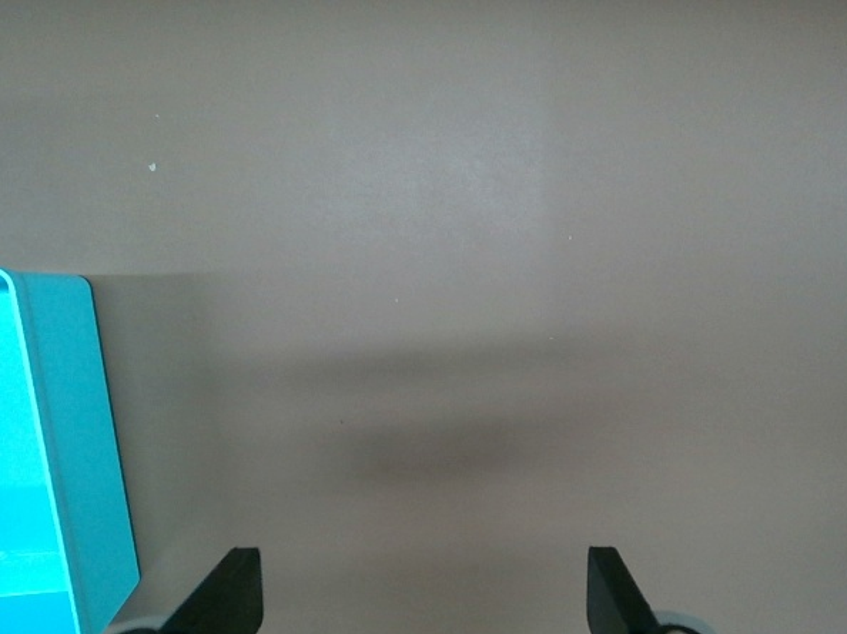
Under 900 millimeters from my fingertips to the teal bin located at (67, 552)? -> Yes.
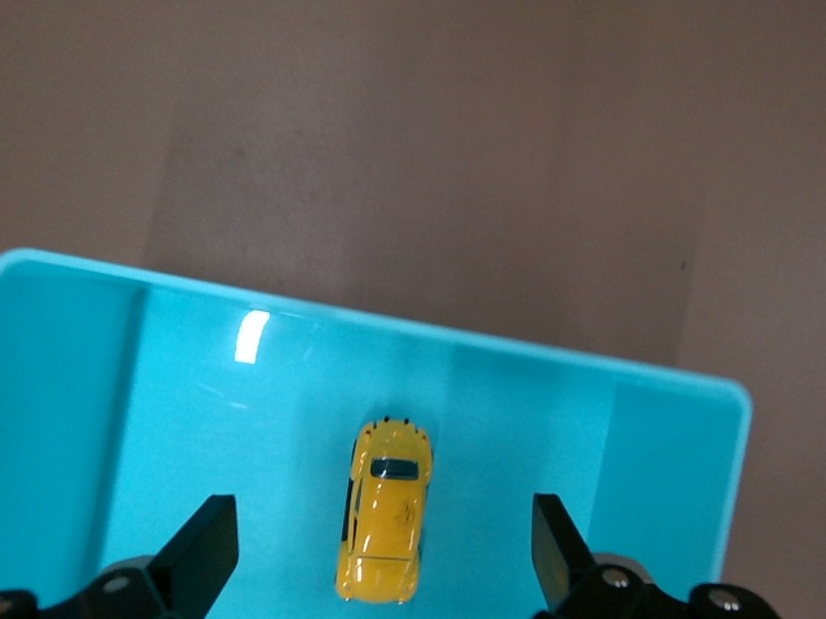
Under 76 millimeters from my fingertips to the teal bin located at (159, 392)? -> No.
